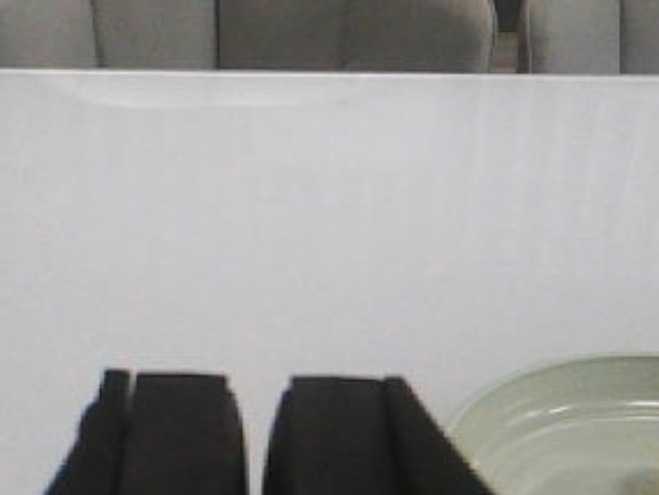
<question>Estimate the true distance between the spot at [234, 419] and the spot at [352, 470].</question>
<answer>12 mm</answer>
<question>Between the spot at [234, 419] and the spot at [132, 327], what's closest to the camera?</question>
<answer>The spot at [234, 419]</answer>
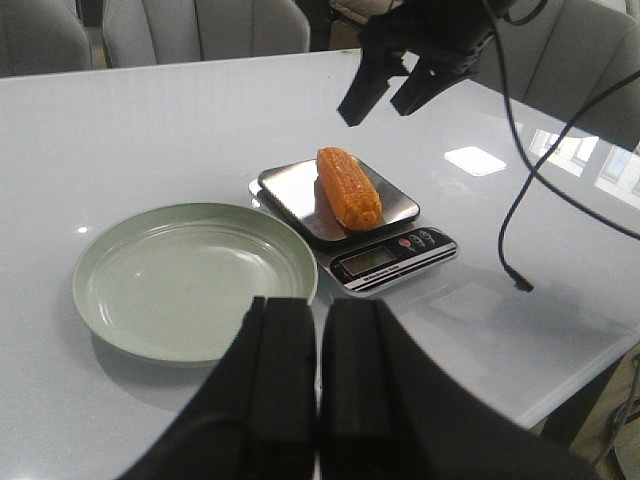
<question>Estimate the true distance between the spot at [344, 165] and the spot at [431, 153].</question>
<answer>266 mm</answer>
<question>Between the spot at [358, 96] and the spot at [344, 165], what's closest to the camera?</question>
<answer>The spot at [358, 96]</answer>
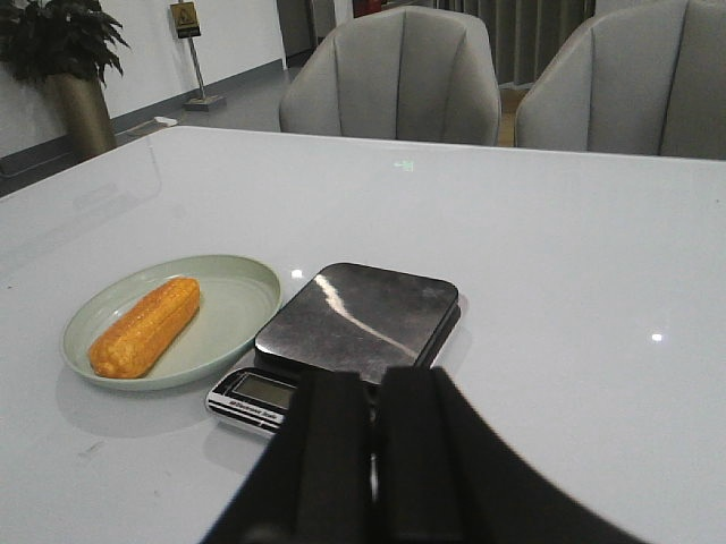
<question>Estimate the true distance between the spot at [627, 49] and the spot at [520, 245].</question>
<answer>635 mm</answer>
<question>Between the spot at [311, 415] and the spot at [606, 126], what's closest to the camera?</question>
<answer>The spot at [311, 415]</answer>
